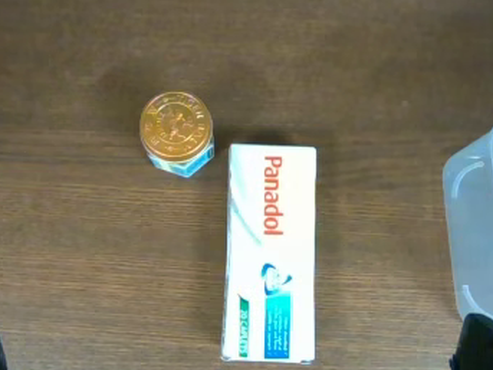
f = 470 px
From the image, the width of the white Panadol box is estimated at 4.8 cm.
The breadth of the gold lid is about 3.9 cm.
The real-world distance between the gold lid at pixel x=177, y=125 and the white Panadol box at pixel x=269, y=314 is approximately 11.3 cm.
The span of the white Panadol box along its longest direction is 11.9 cm.
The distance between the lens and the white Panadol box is 25.3 cm.
